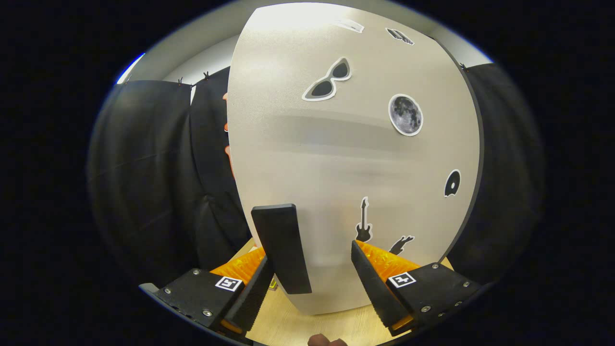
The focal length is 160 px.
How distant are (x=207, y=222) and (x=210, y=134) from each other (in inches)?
24.37

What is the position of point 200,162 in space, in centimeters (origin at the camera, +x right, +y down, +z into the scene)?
(-67.9, -12.0, 78.0)

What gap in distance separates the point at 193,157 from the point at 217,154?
0.207 metres

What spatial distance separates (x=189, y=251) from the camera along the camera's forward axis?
2.236 feet

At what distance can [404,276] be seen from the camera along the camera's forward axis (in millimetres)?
66

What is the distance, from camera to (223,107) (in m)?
0.698

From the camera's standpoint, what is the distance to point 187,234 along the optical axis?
0.702 meters

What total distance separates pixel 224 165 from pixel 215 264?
2.541 feet

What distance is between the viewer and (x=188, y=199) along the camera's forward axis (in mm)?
736

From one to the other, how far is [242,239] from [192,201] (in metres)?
0.428

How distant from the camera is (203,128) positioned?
0.738 meters

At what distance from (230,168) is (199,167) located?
0.802 feet

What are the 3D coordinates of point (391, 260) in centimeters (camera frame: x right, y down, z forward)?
(6.3, 7.3, 9.7)

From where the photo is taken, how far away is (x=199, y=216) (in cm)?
76.8

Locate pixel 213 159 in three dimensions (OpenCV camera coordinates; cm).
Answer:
(-57.5, -13.4, 78.0)

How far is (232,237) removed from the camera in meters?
0.868

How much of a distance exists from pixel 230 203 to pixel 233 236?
261mm

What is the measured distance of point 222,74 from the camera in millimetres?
647
